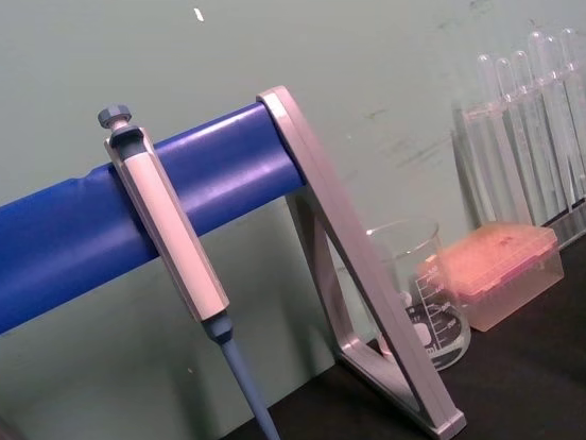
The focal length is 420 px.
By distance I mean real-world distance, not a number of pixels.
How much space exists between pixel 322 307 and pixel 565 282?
262 millimetres

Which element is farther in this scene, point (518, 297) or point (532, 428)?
point (518, 297)

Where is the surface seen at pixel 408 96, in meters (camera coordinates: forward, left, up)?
(0.494, -0.138, 0.148)

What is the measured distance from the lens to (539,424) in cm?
30.2

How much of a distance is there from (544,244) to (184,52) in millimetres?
414

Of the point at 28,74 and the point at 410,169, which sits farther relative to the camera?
the point at 410,169

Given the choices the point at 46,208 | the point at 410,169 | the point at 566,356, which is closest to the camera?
the point at 46,208

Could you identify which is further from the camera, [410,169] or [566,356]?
[410,169]

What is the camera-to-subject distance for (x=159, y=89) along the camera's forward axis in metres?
0.392

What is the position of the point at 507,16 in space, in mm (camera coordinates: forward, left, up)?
(528, -281, 266)

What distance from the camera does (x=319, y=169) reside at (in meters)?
0.290

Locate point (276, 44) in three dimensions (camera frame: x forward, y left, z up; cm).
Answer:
(43.0, 1.7, 18.2)

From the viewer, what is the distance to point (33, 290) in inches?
9.17

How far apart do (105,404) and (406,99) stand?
450 millimetres

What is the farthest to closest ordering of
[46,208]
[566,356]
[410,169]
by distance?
[410,169], [566,356], [46,208]

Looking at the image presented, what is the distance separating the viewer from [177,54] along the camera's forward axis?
1.300ft

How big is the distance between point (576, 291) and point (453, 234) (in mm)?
159

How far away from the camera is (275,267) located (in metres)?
0.439

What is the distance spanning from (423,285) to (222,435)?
259 mm

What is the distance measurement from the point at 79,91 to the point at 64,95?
1.2 cm

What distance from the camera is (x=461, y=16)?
50.3 cm

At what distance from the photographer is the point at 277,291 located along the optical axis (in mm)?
443

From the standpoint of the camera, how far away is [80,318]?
367mm
